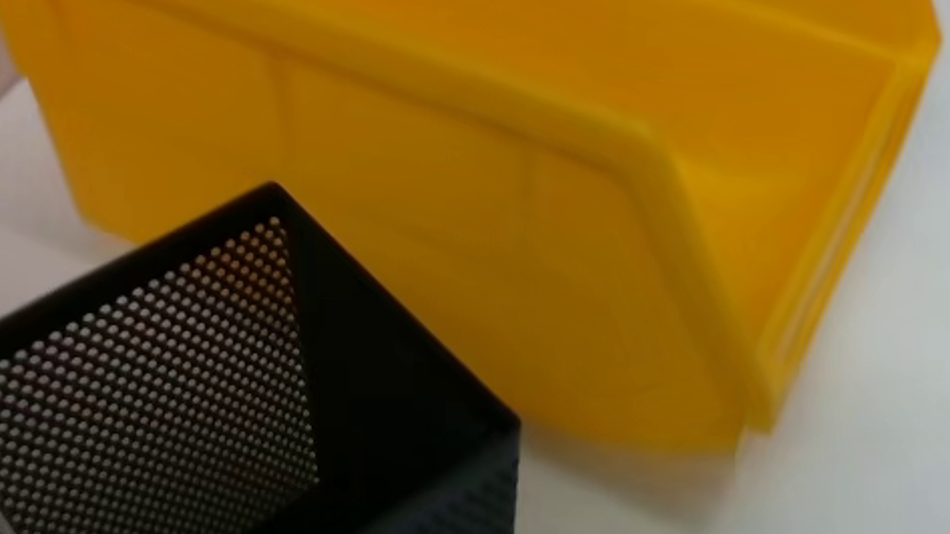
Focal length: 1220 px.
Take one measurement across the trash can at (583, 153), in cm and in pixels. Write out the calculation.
Real span ≈ 23.0 cm
Edge pixels: (59, 153), (898, 153)
Span in pixels = 898 - 59 = 839 px
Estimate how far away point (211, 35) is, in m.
0.265
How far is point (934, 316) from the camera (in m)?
0.351
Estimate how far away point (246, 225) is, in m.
0.227
